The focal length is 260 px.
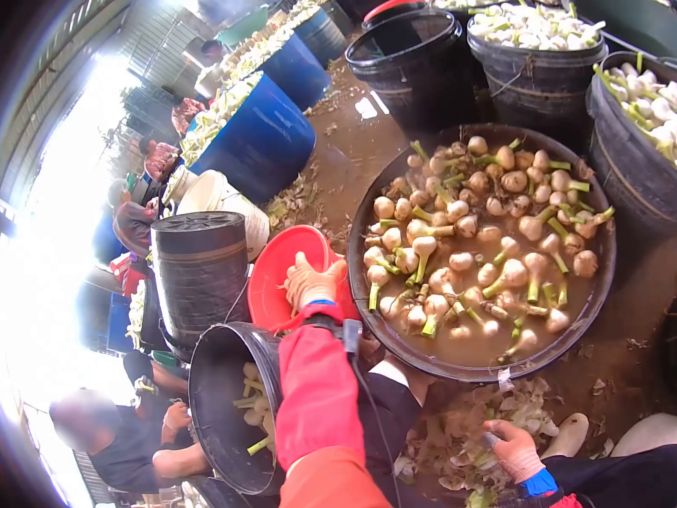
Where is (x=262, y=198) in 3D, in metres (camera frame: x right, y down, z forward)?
(-0.392, -0.278, 1.275)

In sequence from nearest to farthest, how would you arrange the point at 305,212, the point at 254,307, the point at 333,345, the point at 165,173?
the point at 333,345
the point at 254,307
the point at 305,212
the point at 165,173

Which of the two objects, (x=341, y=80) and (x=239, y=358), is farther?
(x=341, y=80)

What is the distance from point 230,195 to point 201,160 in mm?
239

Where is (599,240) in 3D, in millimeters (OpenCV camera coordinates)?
(524, -35, 335)

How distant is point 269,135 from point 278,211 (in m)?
0.35

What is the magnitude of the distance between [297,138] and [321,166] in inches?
7.00

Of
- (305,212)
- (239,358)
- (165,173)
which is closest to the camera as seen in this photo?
(239,358)

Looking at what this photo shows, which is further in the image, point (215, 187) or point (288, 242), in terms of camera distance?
point (215, 187)

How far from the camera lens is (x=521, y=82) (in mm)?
379

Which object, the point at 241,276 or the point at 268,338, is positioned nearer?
the point at 268,338

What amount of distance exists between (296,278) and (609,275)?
0.60m

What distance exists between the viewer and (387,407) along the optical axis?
385 mm

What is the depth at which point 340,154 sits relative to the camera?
3.666 feet

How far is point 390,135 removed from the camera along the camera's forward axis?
1002mm

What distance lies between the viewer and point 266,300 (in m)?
0.72

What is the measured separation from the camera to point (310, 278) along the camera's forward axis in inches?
18.85

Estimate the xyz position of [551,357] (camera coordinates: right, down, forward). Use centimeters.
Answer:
(35.3, 17.8, 31.0)

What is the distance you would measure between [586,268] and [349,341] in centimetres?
47.0

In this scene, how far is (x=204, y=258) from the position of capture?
0.60 meters

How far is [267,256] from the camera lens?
0.73 metres

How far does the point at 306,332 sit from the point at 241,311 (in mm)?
438

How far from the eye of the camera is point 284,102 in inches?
42.17
